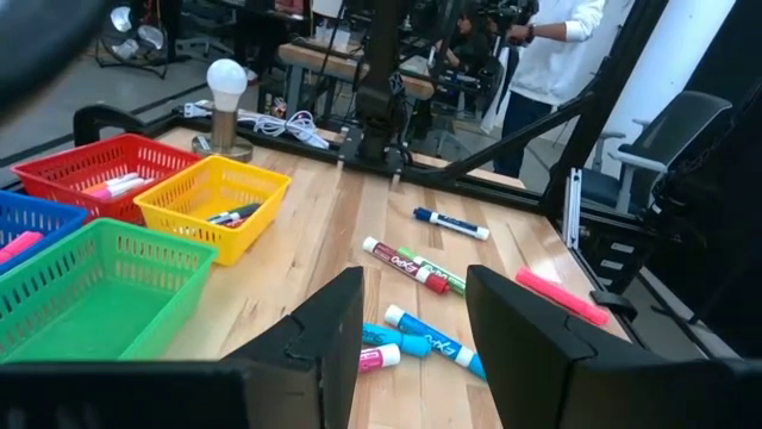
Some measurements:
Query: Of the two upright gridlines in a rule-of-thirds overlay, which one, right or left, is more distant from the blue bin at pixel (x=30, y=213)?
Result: Right
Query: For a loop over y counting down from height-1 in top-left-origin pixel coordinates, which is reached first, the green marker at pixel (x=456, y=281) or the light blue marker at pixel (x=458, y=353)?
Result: The light blue marker
